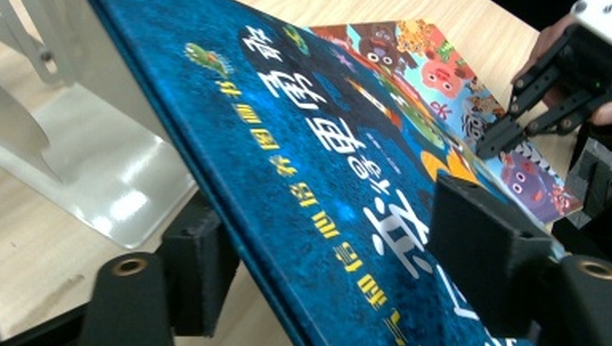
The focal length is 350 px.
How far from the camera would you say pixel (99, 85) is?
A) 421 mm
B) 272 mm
B
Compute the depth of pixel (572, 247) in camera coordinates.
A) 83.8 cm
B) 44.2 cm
B
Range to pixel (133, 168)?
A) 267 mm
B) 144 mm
A
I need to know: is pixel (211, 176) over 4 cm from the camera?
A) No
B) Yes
B
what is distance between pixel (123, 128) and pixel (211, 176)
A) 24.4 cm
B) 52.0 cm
A
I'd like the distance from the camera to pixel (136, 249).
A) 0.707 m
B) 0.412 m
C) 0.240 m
C
